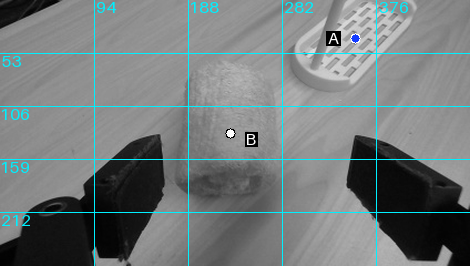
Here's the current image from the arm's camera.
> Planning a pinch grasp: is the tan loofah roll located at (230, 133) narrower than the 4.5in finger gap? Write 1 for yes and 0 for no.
1
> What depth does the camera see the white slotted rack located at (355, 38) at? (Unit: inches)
10in.
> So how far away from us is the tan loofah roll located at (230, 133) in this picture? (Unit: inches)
5in.
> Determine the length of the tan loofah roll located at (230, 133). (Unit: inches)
3in.
